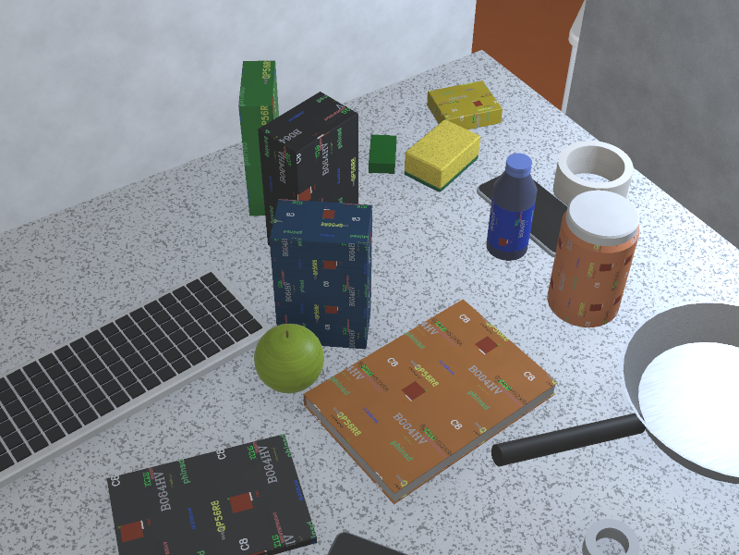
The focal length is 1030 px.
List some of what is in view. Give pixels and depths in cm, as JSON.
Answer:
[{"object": "sponge", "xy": [442, 155], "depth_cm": 136.1}, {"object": "box", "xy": [323, 269], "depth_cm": 109.0}]

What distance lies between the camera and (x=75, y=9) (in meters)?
1.22

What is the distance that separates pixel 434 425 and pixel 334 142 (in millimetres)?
345

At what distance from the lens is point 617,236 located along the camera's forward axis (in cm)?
110.0

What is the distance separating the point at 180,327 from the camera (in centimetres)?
118.0

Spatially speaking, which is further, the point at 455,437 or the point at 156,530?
the point at 455,437

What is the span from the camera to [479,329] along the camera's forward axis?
1174mm

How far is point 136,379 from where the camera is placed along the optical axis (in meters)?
1.12

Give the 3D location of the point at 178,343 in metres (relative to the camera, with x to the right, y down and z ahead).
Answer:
(-0.216, 0.075, 1.163)

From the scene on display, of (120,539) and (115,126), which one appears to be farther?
(115,126)

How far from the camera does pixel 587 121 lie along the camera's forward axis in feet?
5.95

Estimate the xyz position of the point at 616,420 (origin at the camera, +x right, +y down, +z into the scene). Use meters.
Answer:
(0.253, 0.146, 1.051)

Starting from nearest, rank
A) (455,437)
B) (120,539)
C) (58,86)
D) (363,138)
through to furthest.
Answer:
1. (120,539)
2. (455,437)
3. (58,86)
4. (363,138)

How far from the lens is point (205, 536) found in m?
1.00

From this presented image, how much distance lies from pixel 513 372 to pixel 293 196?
322 millimetres

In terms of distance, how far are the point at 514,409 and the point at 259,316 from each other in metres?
0.32

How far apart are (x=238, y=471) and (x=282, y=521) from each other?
0.07 metres

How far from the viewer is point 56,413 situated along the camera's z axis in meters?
1.09
